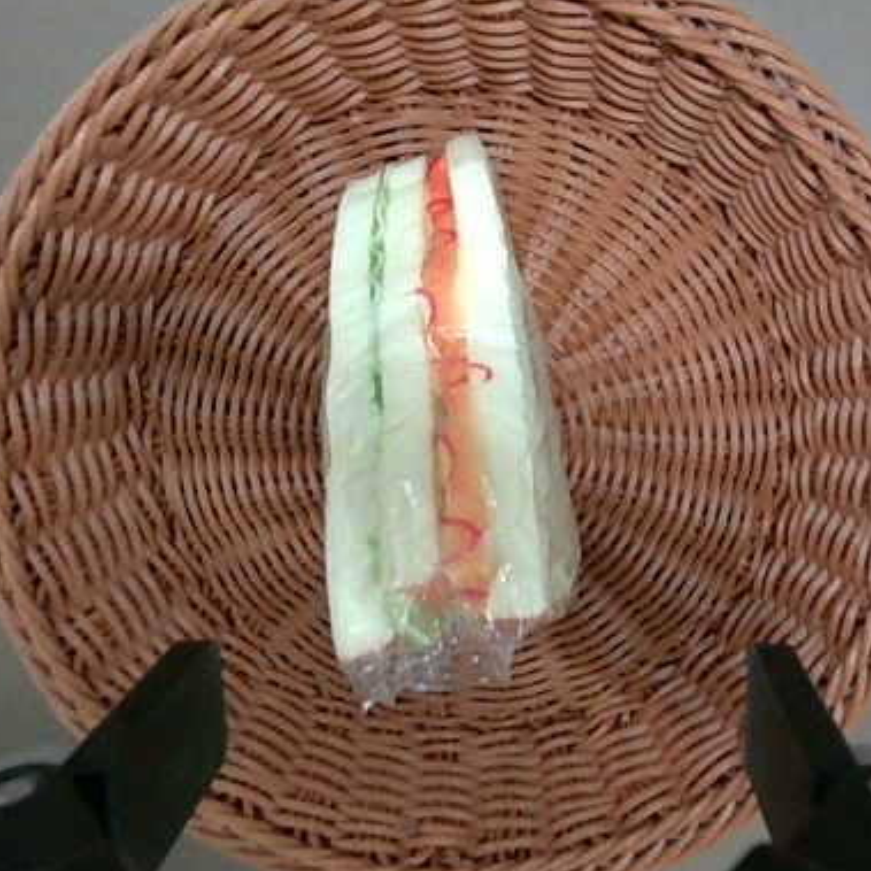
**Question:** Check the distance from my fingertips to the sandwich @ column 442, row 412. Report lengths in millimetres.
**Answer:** 60 mm

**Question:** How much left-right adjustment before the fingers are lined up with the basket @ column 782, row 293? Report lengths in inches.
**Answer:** 3.4 in to the right

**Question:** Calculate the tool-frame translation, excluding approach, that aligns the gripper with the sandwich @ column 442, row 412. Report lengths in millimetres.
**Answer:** 14 mm to the left, 36 mm up

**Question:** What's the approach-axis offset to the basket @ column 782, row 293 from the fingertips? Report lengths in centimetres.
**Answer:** 14.2 cm

